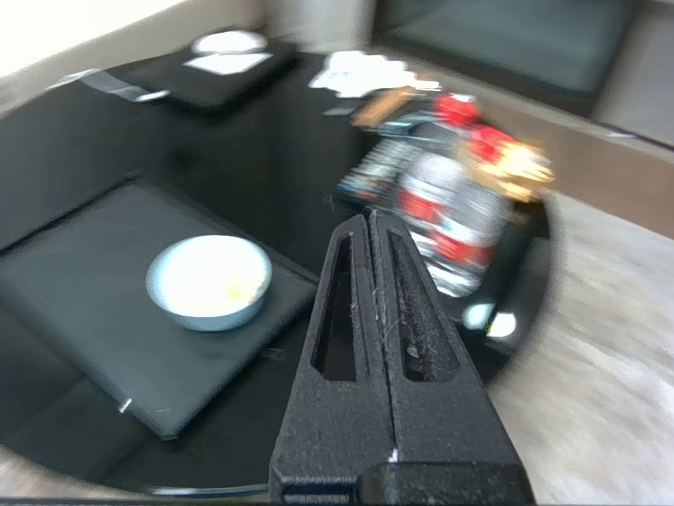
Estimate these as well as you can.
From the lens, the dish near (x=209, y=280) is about 57.0 cm away.
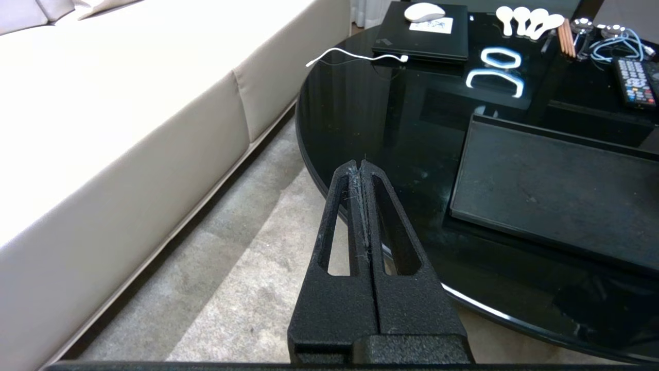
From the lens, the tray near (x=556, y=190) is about 50.1 cm away.
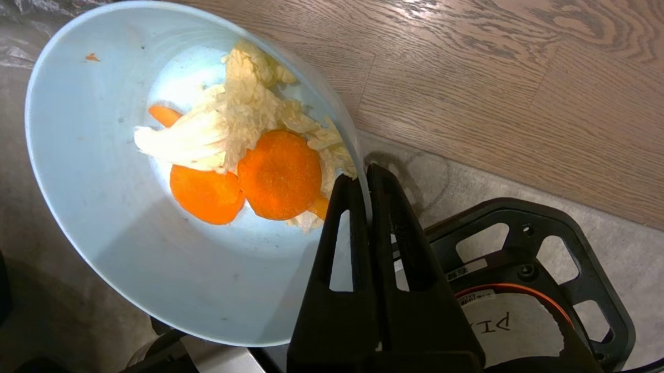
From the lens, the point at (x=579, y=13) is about 62.3 cm away.
